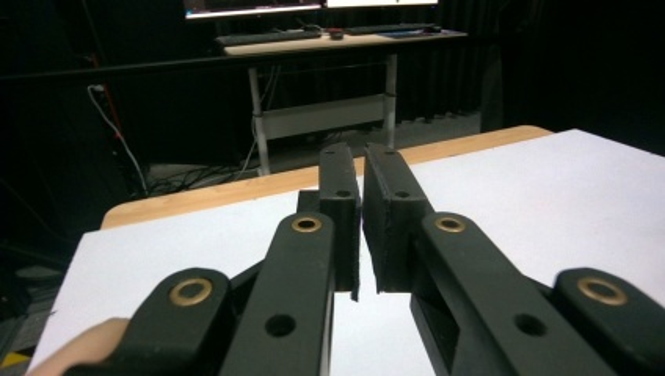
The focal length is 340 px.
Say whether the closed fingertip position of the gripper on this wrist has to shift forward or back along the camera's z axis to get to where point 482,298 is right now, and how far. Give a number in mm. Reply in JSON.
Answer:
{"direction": "back", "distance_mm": 56}

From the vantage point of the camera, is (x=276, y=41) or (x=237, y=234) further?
(x=276, y=41)

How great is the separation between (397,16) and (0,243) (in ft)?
7.175

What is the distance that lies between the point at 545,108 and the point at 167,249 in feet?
4.545

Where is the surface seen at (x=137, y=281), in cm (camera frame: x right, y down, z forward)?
(-19.3, 9.2, 33.4)

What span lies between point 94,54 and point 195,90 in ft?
1.673

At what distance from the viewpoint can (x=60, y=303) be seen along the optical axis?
0.313 meters

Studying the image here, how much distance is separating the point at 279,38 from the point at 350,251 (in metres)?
1.562

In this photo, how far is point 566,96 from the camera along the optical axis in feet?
3.849

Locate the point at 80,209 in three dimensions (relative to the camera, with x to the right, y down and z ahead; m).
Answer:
(-1.030, 0.085, 1.381)

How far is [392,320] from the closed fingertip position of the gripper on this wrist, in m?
0.204

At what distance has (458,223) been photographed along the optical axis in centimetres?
7.6

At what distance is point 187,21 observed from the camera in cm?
152.6

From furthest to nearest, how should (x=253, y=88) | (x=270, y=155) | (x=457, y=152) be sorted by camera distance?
(x=270, y=155), (x=253, y=88), (x=457, y=152)

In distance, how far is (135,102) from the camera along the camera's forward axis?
1917 mm

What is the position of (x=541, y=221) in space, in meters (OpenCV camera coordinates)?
(0.243, 0.039, 0.393)

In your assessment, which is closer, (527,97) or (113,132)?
(527,97)

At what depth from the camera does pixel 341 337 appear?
268 millimetres

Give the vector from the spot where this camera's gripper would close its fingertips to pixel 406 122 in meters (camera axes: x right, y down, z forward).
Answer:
(0.604, -0.542, 2.698)

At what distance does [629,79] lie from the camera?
959 mm

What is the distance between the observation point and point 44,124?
1229 mm

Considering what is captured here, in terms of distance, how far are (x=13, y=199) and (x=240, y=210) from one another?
4.193 ft

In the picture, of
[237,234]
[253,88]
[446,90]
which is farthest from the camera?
[446,90]

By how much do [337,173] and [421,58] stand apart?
8.815ft

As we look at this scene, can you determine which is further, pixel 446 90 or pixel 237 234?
pixel 446 90

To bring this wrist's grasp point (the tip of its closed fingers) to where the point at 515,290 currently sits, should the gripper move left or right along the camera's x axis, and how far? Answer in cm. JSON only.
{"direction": "right", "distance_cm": 2.1}

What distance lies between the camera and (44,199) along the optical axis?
128.5 cm
